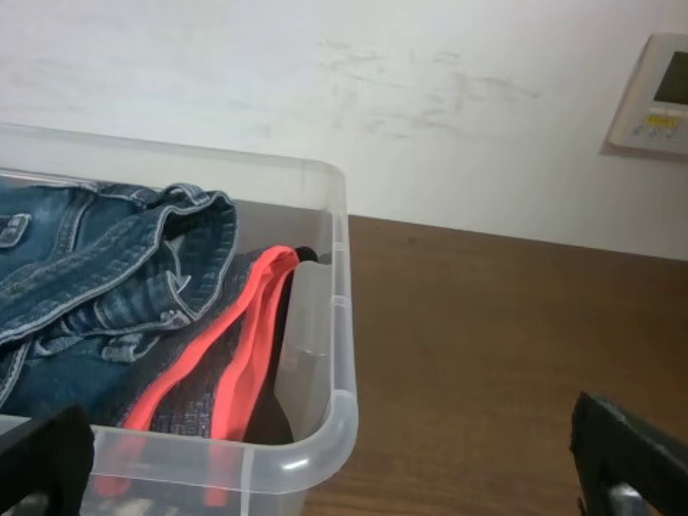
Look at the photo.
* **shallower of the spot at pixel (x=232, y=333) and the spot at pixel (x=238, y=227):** spot at pixel (x=232, y=333)
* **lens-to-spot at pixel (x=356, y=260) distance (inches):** 21
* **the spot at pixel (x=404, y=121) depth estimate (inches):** 23
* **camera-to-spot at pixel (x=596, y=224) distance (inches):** 25
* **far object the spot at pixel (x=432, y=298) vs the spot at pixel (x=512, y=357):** spot at pixel (x=432, y=298)
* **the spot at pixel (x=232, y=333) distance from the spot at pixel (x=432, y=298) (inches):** 11
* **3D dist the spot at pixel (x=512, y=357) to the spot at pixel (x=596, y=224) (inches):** 13
